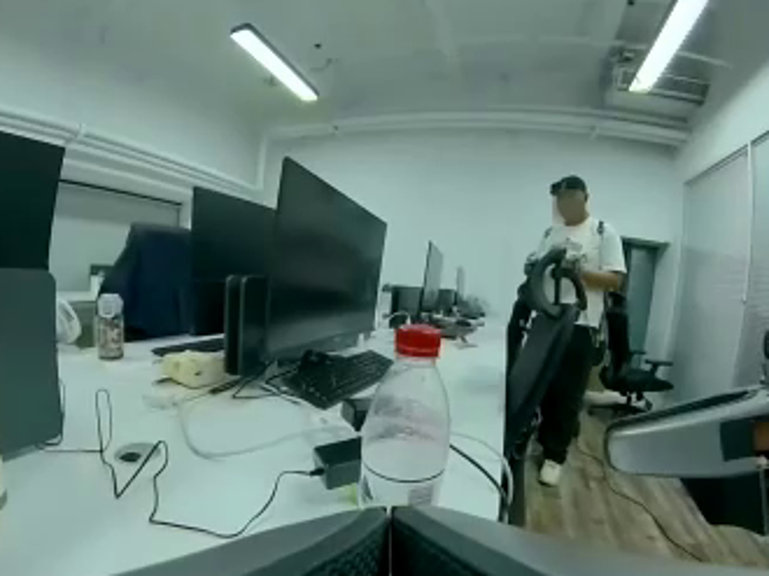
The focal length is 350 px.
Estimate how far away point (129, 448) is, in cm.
44.0
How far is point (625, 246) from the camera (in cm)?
333.3
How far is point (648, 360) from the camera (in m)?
2.503
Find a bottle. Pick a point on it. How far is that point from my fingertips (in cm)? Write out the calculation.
Where the fingertips would meet: pixel (402, 498), depth ≈ 11.0 cm
Bottle: pixel (406, 425), depth ≈ 23.5 cm
Ahead = object depth − fingertip depth = 23.5 − 11.0 = 12.5 cm
Right of the fingertips ≈ 1.1 cm
Down from the fingertips ≈ 0.7 cm
Distance = √(ahead² + right² + down²) = √(12.5² + 1.1² + 0.7²) = 12.6 cm
